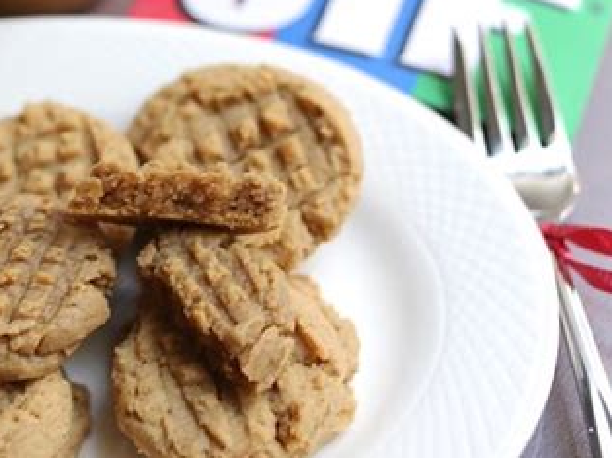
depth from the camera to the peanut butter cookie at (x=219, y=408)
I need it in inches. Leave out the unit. 17.2
